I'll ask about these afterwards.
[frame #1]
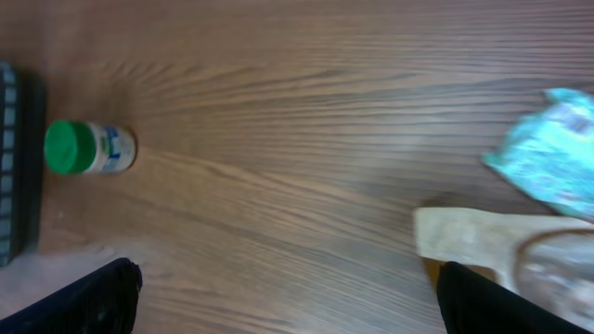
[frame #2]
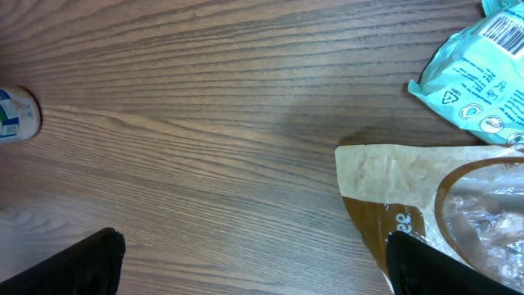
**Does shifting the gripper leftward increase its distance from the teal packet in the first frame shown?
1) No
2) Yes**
2) Yes

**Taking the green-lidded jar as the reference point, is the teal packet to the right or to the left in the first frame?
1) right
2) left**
1) right

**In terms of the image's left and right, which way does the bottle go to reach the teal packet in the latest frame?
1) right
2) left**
1) right

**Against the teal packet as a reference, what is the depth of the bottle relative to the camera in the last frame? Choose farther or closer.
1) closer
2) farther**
2) farther

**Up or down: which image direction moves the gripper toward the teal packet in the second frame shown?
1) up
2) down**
1) up

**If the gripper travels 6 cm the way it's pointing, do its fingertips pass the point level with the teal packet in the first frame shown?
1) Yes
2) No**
2) No

